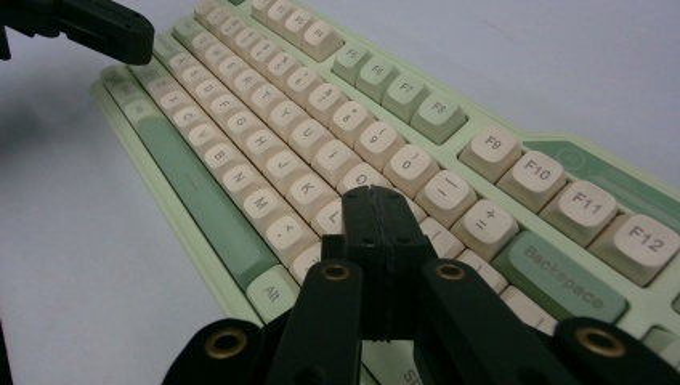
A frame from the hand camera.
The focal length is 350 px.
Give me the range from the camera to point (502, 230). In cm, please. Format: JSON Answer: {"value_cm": 12.1}
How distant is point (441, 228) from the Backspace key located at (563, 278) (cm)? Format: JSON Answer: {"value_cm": 4.1}
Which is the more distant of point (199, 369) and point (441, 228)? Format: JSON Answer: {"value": "point (441, 228)"}
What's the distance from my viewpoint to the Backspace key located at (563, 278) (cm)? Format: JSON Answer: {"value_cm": 11.1}
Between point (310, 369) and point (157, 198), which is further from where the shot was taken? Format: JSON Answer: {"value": "point (157, 198)"}
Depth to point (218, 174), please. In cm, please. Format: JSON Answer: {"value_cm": 16.5}
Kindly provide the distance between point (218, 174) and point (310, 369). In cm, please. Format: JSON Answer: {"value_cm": 13.3}
